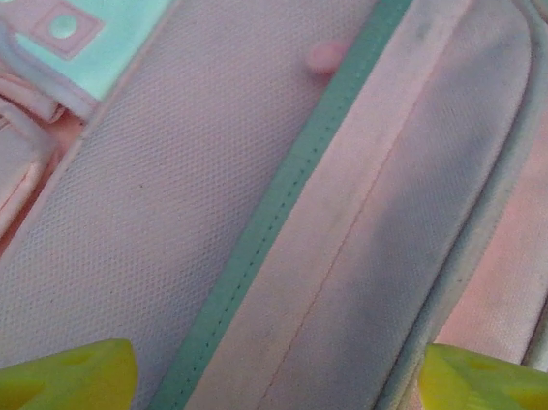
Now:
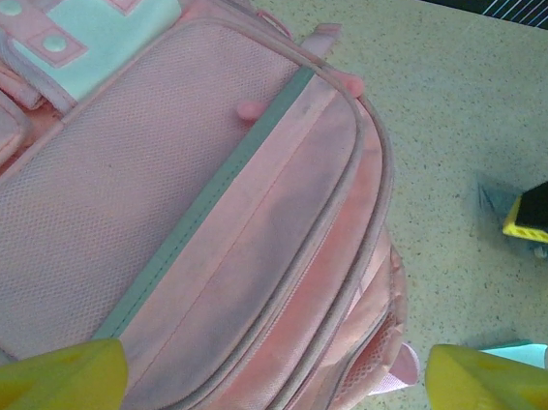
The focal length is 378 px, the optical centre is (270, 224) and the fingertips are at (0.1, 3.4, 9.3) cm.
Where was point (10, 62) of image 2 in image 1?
[15, 66]
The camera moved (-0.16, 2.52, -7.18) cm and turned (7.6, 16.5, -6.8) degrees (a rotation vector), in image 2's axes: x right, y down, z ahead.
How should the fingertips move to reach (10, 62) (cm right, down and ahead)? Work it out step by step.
Match in image 1: (15, 66)
Lens distortion: small
With the camera's turn undone = (15, 66) rotated by (-7.6, -16.5, 6.8) degrees = (-138, 46)
Disparity in x = -138 - 10 = -148 px
Pixels from centre = -138 - 270 = -408 px
Depth = (focal length * move right - pixels from centre * move ahead) / disparity = (378 * (-0.16) - (-408) * (-7.18)) / (-148) = (-60.48 - 2929.44) / (-148) = -2989.92 / (-148) = 20.2 cm
Right of the camera ~ -14.1 cm
Down from the camera ~ -8.8 cm
From the fingertips = (right, down, depth) - fingertips = (-14.1, -8.8, 20.2) - (0.1, 3.4, 9.3) = (-14.2, -12.2, 10.9) cm
Would closing now pinch that exact spot? no
